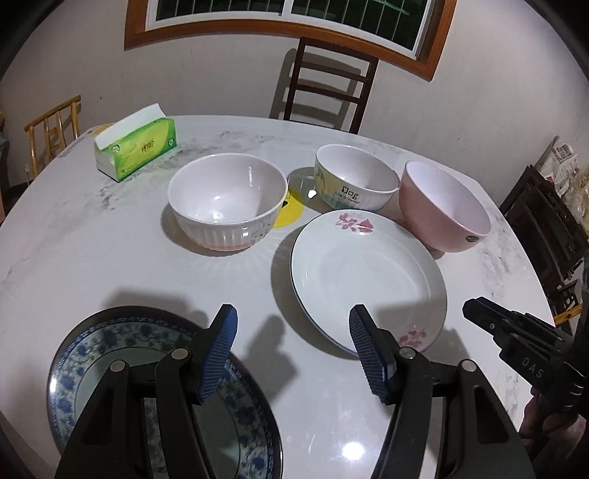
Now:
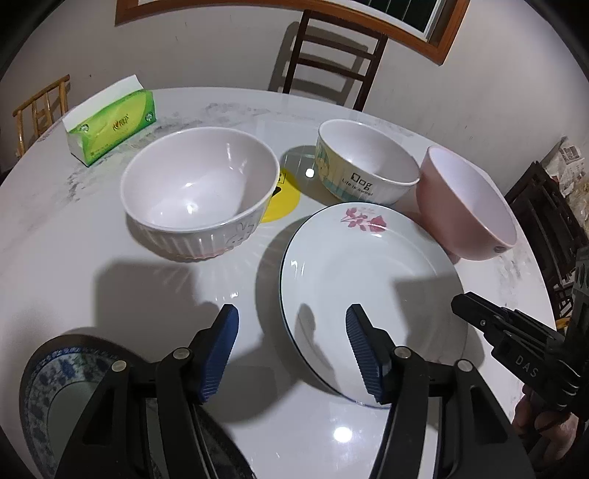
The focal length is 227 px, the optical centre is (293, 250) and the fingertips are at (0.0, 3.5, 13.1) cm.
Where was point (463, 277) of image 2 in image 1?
[446, 269]
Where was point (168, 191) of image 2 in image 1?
[201, 201]
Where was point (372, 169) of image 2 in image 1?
[361, 183]
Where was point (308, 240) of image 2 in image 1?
[310, 238]
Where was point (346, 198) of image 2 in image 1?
[339, 207]
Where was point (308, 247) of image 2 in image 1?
[310, 243]
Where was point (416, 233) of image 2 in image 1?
[399, 233]
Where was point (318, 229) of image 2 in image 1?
[318, 231]
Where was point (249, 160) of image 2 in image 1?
[264, 180]
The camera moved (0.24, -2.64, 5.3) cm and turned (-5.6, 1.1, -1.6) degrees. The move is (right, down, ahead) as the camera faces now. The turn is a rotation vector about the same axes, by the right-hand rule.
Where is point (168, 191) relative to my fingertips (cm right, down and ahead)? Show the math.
In image 1: (201, 201)
Lens distortion: too large to triangulate
Estimated depth ~ 17.2 cm
Right of the camera ~ -11.0 cm
Down from the camera ~ -5.2 cm
Offset = (right, down, depth) - fingertips = (-11.0, -5.2, 17.2) - (0.0, 3.5, 13.1) = (-11.0, -8.7, 4.1) cm
Between the fingers? no
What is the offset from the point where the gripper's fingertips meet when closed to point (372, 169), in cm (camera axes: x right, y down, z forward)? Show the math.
In image 1: (361, 183)
Lens distortion: too large to triangulate
Estimated depth ~ 26.2 cm
Right of the camera ~ 10.0 cm
Down from the camera ~ -10.3 cm
Offset = (right, down, depth) - fingertips = (10.0, -10.3, 26.2) - (0.0, 3.5, 13.1) = (10.0, -13.8, 13.1) cm
Between the fingers? no
